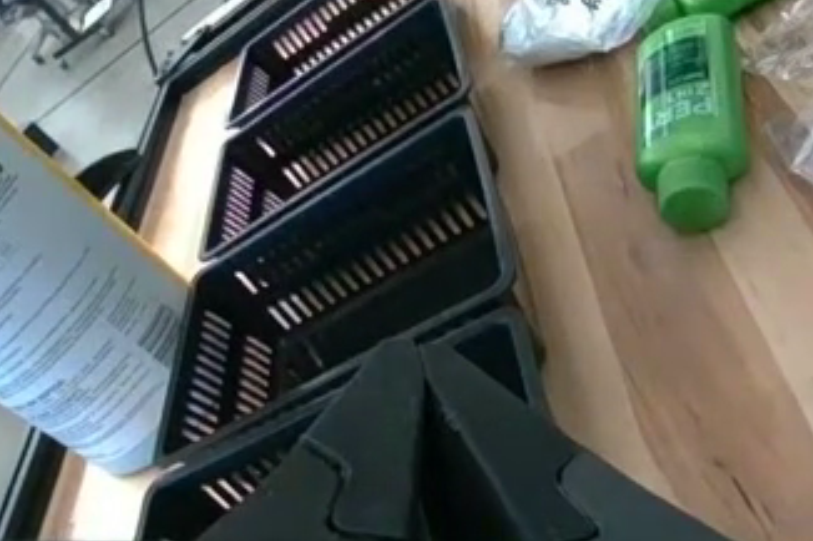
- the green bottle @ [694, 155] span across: 0.037 metres
